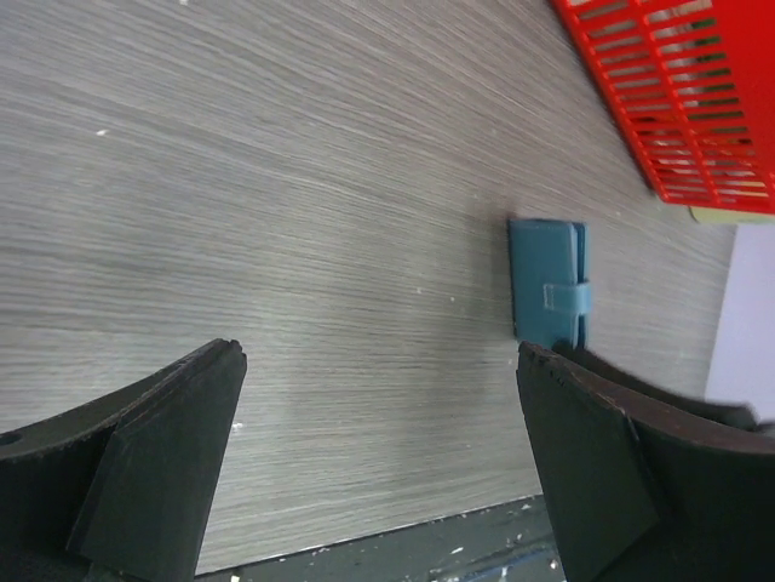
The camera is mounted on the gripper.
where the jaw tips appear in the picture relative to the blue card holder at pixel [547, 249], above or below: below
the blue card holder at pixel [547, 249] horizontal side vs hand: right
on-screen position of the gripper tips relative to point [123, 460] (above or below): above
